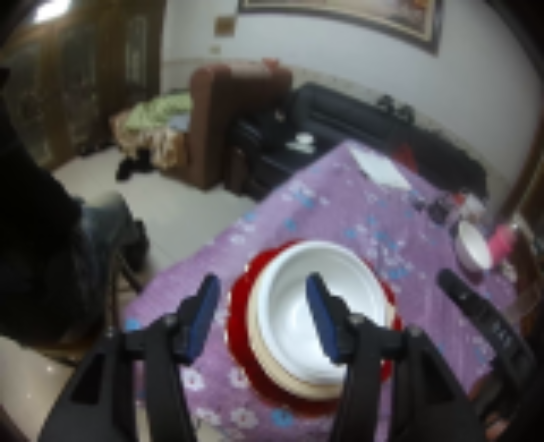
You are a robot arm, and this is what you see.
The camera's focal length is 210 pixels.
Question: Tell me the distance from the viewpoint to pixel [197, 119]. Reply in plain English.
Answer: Somewhere near 1130 millimetres.

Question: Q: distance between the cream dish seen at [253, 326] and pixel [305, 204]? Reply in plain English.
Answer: 269 millimetres

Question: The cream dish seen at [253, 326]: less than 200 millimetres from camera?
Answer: Yes

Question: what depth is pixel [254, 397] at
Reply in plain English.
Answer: About 149 millimetres.

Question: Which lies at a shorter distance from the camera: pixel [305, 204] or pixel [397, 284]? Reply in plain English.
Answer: Pixel [397, 284] is the nearer one.

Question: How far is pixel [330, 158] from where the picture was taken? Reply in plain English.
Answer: 535 millimetres.

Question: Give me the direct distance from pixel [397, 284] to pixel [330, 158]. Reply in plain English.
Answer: Straight line: 380 millimetres.

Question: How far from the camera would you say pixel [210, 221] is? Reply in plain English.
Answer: 1325 millimetres from the camera.

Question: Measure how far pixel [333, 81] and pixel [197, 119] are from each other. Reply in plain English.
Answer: approx 1170 millimetres

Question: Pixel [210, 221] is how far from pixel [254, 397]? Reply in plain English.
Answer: The distance is about 1233 millimetres.

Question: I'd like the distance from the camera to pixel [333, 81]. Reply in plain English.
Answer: I'd estimate 1389 millimetres.

